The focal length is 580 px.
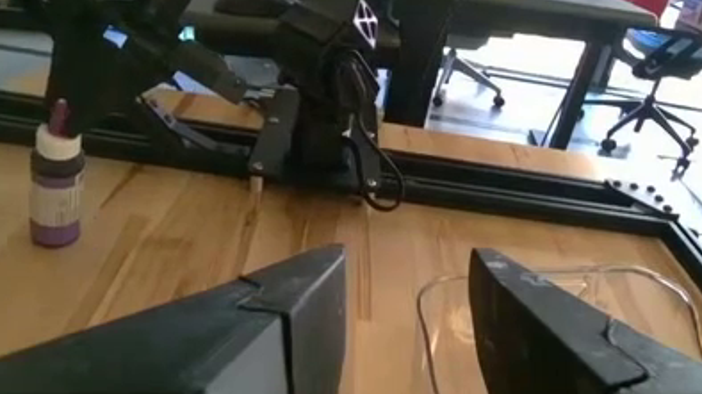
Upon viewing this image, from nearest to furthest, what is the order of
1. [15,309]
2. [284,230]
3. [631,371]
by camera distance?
[631,371]
[15,309]
[284,230]

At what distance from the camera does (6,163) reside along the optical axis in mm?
519

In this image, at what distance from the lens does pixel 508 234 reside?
1.808 feet

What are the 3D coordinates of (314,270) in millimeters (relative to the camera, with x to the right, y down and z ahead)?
(-6, 12, 93)

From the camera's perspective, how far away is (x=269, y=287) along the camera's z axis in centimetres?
8.0

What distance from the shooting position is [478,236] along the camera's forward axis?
54.0cm

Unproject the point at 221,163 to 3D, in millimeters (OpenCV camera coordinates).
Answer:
(-124, -33, 555)

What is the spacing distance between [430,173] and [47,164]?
35.7 centimetres

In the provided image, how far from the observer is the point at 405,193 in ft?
1.862

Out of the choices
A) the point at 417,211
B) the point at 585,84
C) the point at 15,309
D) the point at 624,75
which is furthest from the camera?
the point at 624,75

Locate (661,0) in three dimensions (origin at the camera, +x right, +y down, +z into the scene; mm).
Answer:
(1094, -689, 1967)

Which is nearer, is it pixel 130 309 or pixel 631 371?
pixel 631 371

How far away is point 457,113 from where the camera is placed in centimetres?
277.8

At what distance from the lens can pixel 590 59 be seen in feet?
7.630

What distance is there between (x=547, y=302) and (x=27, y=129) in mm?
578

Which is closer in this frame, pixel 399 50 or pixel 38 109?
pixel 38 109

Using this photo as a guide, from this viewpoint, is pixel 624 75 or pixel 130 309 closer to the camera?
pixel 130 309

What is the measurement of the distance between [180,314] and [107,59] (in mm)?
348

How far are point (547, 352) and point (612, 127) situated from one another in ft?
10.604

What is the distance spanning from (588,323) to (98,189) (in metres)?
0.502

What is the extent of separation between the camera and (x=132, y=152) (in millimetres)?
554

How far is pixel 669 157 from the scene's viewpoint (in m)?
2.868

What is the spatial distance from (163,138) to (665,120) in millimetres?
3031
